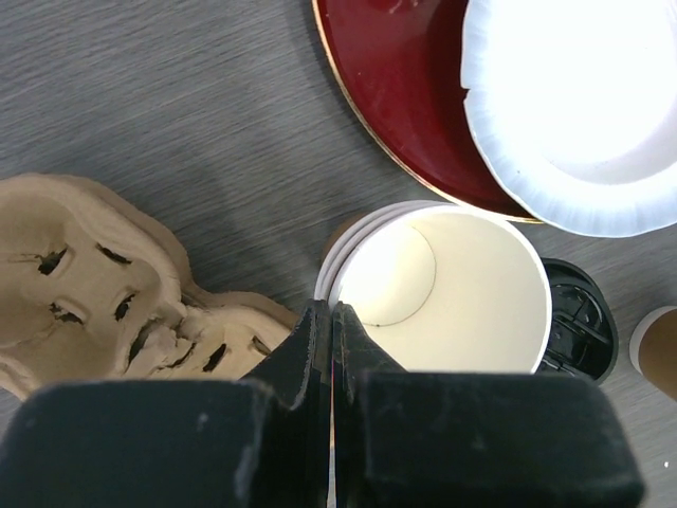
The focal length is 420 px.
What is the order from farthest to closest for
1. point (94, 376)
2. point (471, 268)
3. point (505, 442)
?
point (94, 376) → point (471, 268) → point (505, 442)

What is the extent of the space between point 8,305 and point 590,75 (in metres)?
0.36

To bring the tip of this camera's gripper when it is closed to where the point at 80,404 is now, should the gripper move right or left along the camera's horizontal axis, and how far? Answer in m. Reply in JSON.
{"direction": "left", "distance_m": 0.017}

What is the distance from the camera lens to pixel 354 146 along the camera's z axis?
0.27 m

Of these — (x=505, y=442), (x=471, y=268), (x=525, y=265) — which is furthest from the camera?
(x=471, y=268)

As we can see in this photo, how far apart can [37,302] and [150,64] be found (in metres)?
0.15

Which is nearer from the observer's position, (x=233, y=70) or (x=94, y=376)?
(x=94, y=376)

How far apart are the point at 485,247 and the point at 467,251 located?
0.01 meters

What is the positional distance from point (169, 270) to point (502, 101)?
199 mm

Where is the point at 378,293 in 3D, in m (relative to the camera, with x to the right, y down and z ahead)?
(0.020, 0.019, 0.213)

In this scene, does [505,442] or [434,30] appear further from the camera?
[434,30]

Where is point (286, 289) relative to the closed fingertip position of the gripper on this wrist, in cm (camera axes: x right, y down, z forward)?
(-3.3, 0.4, 13.1)

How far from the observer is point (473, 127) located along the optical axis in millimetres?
227

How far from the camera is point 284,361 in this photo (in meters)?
0.09

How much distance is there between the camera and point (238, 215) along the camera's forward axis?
267 millimetres

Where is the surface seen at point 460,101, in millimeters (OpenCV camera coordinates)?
(78, -99, 265)

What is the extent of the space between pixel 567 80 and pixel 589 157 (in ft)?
0.16

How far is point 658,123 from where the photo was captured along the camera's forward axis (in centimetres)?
26.7

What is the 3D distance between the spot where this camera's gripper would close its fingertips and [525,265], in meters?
0.08

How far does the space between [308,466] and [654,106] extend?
12.59 inches

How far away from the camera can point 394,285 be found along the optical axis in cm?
21.4

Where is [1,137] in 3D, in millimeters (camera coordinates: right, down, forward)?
(-199, -70, 243)

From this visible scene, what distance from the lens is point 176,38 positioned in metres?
0.24

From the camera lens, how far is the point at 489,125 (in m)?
0.23

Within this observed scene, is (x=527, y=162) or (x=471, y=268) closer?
(x=471, y=268)

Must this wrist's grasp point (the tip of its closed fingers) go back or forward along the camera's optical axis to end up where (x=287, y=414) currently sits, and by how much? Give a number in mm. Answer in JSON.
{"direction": "back", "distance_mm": 105}

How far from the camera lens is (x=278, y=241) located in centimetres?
27.4
